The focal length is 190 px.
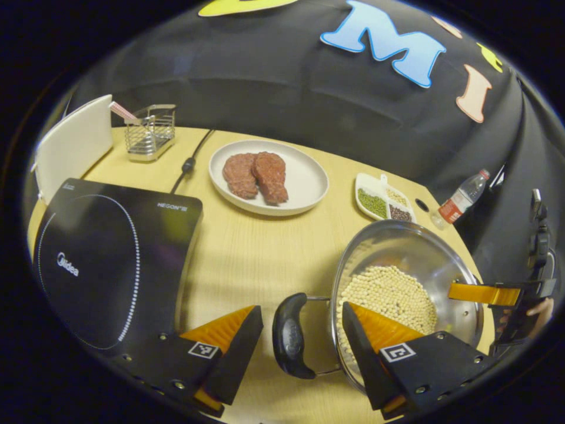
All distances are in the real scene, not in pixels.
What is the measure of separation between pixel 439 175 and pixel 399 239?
2.054 feet

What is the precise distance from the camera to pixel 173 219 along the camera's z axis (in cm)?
16.6

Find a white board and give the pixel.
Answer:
(76, 145)

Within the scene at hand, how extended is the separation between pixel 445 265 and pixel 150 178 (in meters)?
0.520

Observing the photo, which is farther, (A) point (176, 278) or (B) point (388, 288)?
(B) point (388, 288)

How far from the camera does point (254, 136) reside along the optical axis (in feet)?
1.517

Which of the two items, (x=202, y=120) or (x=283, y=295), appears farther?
(x=202, y=120)

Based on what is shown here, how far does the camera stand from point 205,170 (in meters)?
0.313

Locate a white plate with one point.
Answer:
[305, 182]

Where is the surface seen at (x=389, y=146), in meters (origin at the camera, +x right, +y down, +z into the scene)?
(0.340, -0.247, 0.504)

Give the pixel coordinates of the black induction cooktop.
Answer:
(105, 265)

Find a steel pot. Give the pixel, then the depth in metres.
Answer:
(399, 247), 0.232 metres

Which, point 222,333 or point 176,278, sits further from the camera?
point 176,278

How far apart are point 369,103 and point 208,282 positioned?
1.923 ft

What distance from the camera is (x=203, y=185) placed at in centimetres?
28.4

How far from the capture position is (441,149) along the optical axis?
1.586 feet

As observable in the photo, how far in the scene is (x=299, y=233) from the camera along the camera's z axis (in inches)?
10.37

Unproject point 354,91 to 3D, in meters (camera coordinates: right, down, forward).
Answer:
(0.182, -0.376, 0.385)

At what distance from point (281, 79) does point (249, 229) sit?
427 millimetres

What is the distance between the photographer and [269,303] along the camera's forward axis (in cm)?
17.8

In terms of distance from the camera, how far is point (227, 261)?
8.02 inches

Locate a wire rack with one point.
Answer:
(151,132)

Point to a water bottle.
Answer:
(461, 200)
